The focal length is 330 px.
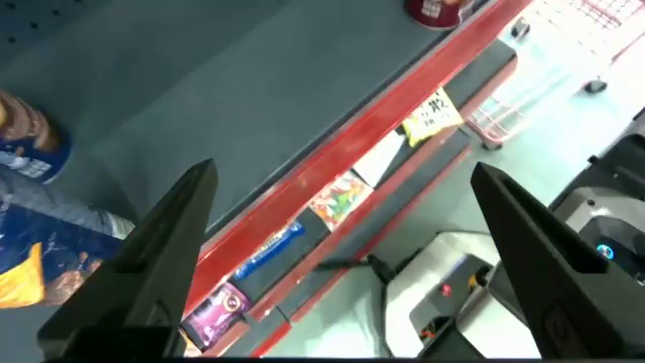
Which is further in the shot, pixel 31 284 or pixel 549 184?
pixel 549 184

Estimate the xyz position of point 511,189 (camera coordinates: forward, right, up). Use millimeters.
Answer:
(103, 60, 0)

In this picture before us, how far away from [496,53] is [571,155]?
75.4cm

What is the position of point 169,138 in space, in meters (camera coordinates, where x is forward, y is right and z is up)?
(0.298, -0.137, 0.044)

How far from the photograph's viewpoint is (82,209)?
0.199m

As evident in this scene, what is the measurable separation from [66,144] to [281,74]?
0.205 meters

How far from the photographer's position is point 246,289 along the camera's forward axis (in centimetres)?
64.6

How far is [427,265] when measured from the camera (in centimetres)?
101.6

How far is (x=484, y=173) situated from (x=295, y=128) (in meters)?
0.201

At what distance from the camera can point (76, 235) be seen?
18.8 centimetres

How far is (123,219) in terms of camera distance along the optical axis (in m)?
0.251

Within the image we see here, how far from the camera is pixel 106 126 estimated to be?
0.308 metres

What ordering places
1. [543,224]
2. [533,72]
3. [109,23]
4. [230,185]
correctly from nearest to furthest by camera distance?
[543,224], [230,185], [109,23], [533,72]

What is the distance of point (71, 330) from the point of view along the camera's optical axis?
6.4 cm

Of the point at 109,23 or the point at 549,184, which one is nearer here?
the point at 109,23

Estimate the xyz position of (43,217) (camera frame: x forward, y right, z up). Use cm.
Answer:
(16.8, -14.2, -1.5)

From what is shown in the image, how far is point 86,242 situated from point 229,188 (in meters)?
0.107

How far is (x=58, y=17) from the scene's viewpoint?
0.345 metres

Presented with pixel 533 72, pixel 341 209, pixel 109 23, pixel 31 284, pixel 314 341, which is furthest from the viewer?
pixel 533 72

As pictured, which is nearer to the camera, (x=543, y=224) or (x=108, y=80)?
(x=543, y=224)

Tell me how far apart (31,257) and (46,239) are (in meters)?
0.010

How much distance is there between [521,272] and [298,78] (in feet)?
0.863

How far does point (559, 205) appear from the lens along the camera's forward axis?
15.01 inches
